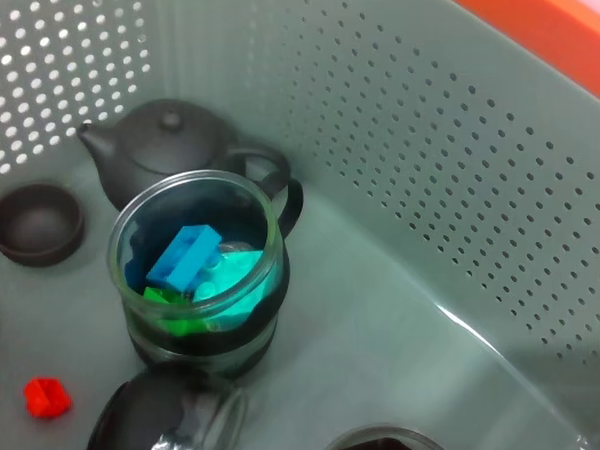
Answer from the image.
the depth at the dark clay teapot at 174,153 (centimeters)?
37.5 cm
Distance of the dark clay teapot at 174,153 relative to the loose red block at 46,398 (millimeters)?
138 mm
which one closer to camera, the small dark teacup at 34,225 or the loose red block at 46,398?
the loose red block
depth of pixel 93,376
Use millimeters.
353 mm
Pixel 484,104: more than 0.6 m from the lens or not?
no
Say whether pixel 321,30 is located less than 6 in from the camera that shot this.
no
